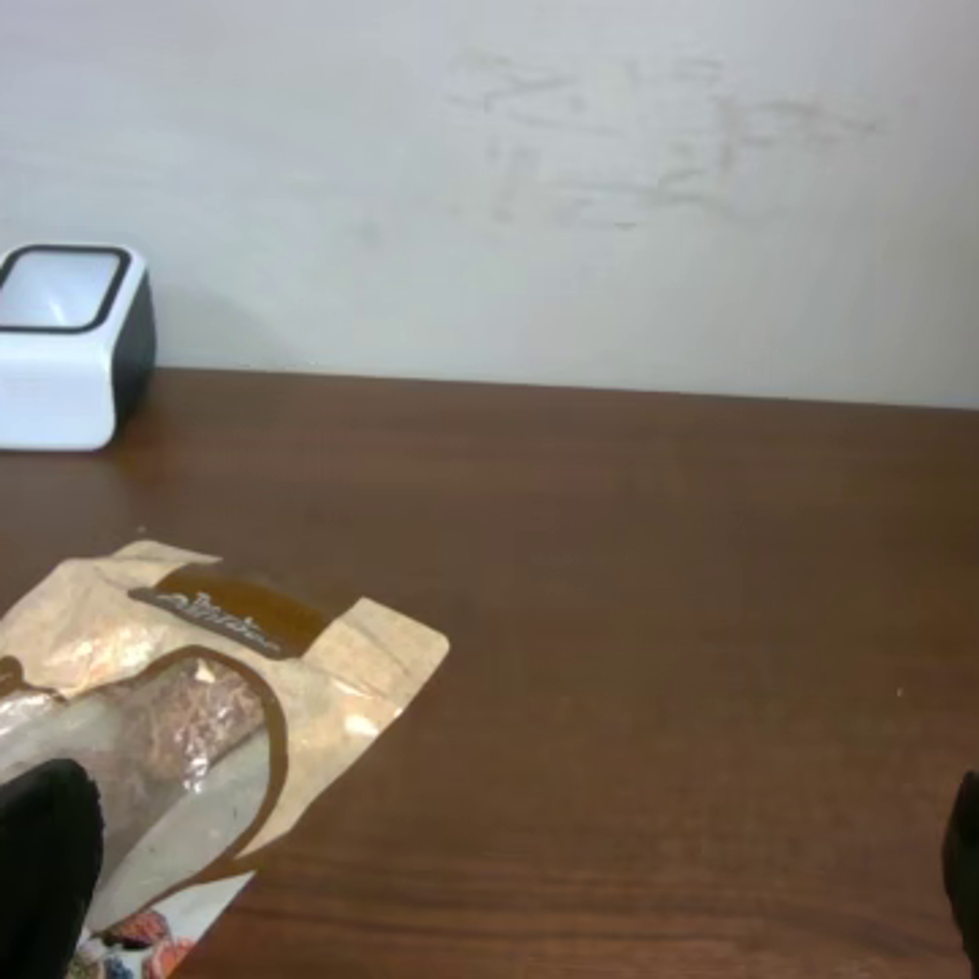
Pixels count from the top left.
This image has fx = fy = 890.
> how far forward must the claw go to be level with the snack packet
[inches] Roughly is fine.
7 in.
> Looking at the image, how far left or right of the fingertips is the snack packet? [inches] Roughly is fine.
Left 5 in.
